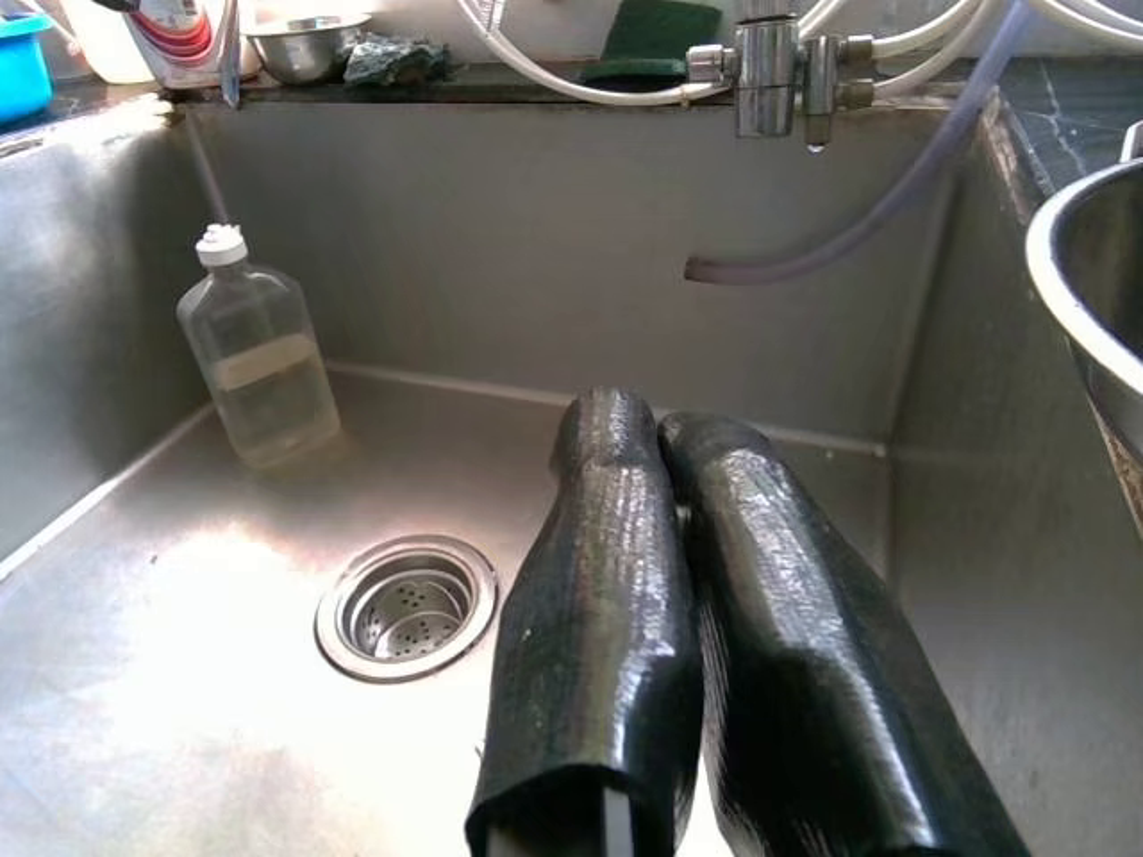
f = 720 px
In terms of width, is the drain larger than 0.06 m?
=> Yes.
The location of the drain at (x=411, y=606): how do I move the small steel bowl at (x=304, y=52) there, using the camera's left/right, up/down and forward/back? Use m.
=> 0.081 m right / 0.361 m down / 0.038 m back.
